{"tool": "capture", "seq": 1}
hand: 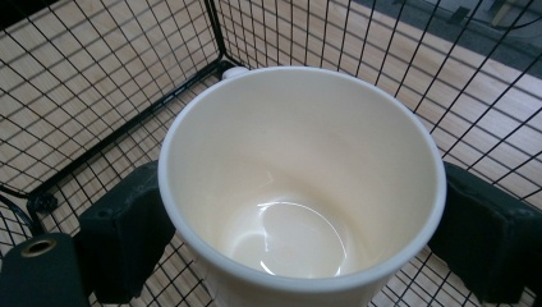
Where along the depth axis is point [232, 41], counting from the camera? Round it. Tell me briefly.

Approximately 28 centimetres.

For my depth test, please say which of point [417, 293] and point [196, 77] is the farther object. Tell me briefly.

Point [196, 77] sits farther back.

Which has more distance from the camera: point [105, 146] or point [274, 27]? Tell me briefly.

point [274, 27]

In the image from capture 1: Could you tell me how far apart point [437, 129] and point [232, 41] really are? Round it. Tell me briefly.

Best guess: 20 centimetres.

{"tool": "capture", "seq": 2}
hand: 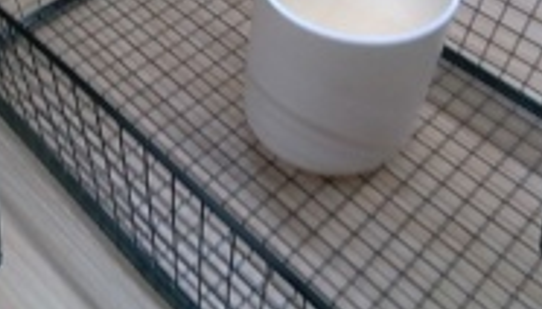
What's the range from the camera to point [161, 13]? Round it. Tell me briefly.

Roughly 37 centimetres.

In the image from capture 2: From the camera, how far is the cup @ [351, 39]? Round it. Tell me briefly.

It's 23 centimetres away.

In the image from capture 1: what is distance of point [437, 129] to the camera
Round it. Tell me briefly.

21 centimetres.

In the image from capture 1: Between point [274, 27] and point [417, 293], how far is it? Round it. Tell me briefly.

The distance is about 26 centimetres.

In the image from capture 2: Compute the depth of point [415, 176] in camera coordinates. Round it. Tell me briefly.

Roughly 31 centimetres from the viewpoint.

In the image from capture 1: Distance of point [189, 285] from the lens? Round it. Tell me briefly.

About 17 centimetres from the camera.

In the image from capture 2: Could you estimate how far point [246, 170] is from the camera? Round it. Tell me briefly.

Somewhere near 31 centimetres.

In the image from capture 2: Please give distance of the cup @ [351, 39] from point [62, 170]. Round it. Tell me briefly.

15 centimetres

